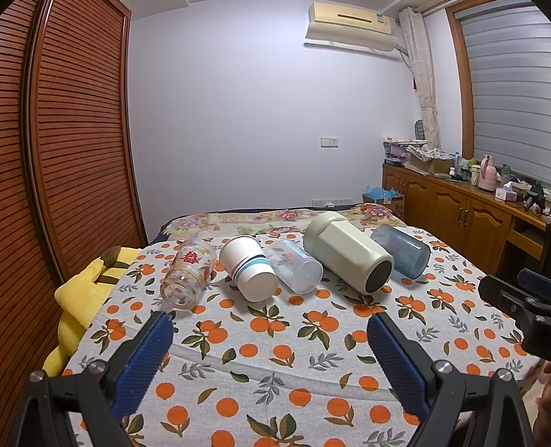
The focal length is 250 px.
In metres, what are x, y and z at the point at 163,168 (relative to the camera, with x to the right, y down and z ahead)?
(-1.023, -0.523, 2.092)

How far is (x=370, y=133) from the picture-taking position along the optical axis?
2.219m

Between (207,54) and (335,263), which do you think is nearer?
(335,263)

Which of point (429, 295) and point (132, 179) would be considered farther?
point (132, 179)

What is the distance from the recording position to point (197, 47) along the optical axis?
1.746 meters

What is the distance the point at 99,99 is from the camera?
0.803 metres

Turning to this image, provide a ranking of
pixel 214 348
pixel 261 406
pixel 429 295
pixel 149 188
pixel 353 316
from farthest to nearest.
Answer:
pixel 149 188, pixel 429 295, pixel 353 316, pixel 214 348, pixel 261 406

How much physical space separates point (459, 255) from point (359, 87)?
7.145 feet

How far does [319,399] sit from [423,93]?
2511 millimetres

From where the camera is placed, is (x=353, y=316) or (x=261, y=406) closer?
(x=261, y=406)

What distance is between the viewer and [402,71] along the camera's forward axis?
2004 millimetres

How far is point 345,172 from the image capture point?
2.331 m

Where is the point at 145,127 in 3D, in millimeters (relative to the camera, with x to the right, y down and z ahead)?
(-1172, -902, 1935)

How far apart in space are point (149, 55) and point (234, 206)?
1.725m

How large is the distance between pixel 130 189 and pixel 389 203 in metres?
1.905

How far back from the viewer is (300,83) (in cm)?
199.1

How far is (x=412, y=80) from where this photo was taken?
6.713 feet

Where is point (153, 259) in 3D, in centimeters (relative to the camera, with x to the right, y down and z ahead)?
(-24.3, 6.7, 44.7)

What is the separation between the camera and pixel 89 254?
29.68 inches

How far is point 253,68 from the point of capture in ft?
6.212

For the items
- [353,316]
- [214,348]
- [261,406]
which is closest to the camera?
[261,406]

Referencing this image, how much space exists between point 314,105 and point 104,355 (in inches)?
90.85

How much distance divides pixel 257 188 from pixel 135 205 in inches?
48.66
